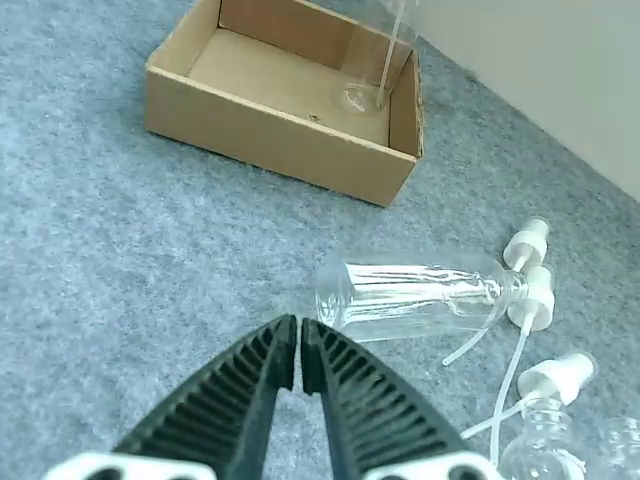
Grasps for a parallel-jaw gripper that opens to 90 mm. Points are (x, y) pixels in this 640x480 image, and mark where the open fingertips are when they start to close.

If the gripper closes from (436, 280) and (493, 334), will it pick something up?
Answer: No

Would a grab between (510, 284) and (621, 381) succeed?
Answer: No

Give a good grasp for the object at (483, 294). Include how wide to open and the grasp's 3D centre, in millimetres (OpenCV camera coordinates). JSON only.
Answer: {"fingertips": [[476, 226], [575, 312]], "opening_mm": 77, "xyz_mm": [120, 17, 282]}

